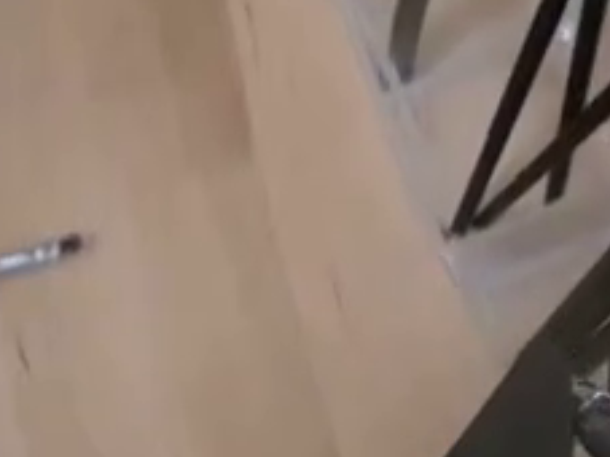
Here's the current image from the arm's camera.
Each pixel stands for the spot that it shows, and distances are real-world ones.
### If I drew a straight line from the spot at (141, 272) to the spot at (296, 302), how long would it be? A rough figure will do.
2 in

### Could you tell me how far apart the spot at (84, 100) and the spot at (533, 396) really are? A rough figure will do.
10 in

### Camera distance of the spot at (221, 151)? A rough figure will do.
11 in

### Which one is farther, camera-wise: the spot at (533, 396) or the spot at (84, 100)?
the spot at (84, 100)

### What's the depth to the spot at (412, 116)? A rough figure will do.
11 in

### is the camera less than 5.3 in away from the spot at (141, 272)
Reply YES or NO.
NO

